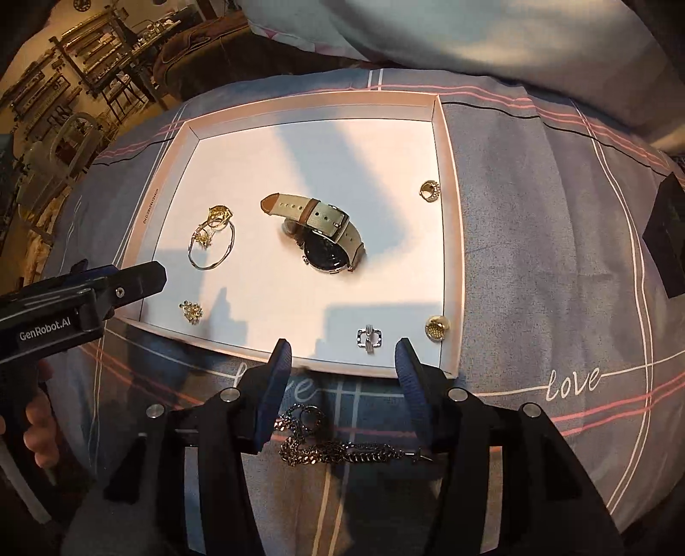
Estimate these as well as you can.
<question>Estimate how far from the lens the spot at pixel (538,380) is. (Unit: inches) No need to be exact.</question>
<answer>about 6 inches</answer>
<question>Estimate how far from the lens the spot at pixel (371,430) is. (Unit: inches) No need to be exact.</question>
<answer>about 6 inches</answer>
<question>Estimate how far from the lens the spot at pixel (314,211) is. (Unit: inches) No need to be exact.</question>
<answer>about 6 inches</answer>
